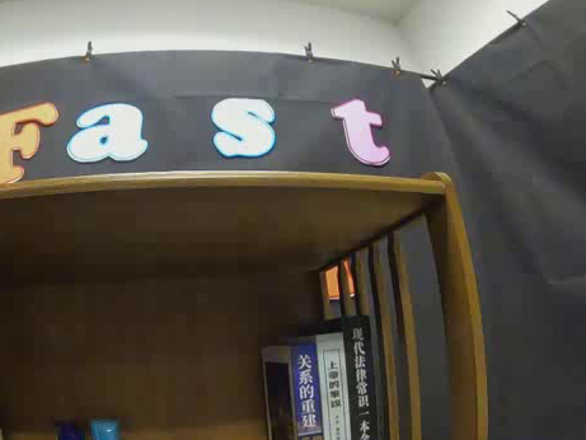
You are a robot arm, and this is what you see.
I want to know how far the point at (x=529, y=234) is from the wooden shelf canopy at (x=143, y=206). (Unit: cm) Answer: 113.5
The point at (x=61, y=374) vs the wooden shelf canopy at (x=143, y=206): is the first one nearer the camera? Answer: no
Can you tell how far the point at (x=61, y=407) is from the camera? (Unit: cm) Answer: 45.4
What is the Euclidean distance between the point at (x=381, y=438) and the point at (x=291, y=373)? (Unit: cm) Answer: 13.7
